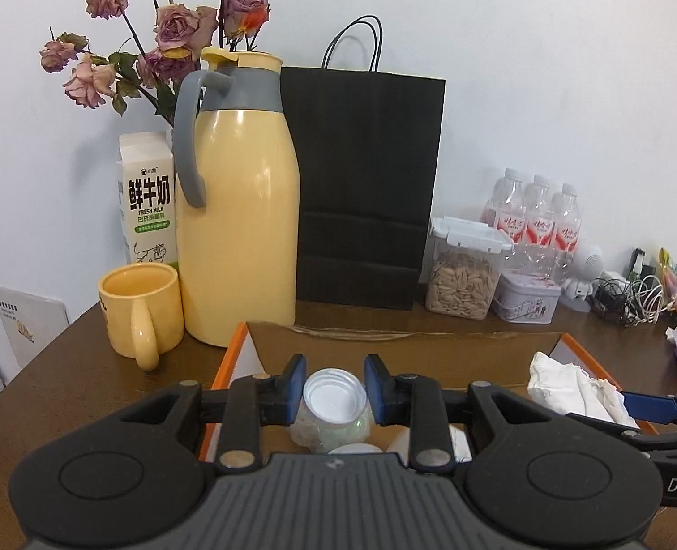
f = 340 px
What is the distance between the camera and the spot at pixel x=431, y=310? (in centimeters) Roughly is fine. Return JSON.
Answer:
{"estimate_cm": 48}
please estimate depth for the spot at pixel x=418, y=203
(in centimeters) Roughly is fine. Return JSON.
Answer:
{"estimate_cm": 43}
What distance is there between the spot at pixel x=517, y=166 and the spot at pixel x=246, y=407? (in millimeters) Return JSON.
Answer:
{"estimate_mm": 589}
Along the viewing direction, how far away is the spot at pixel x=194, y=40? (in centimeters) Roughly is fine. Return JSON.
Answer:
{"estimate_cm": 28}
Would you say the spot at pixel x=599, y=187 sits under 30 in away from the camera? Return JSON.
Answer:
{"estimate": true}
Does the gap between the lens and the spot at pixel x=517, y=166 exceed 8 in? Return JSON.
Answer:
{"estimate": true}
